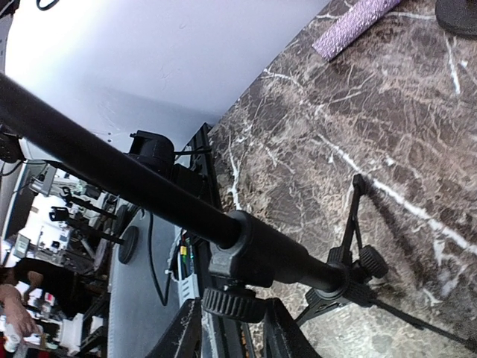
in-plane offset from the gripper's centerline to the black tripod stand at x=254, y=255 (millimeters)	right by 7 and up by 31
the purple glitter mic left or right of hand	right
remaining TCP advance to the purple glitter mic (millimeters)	285
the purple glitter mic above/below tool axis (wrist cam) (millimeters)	up by 184
